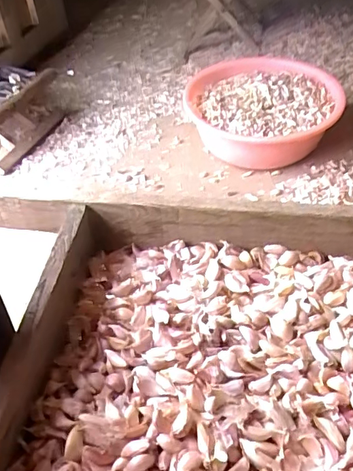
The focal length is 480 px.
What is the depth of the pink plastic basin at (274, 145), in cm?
116.1
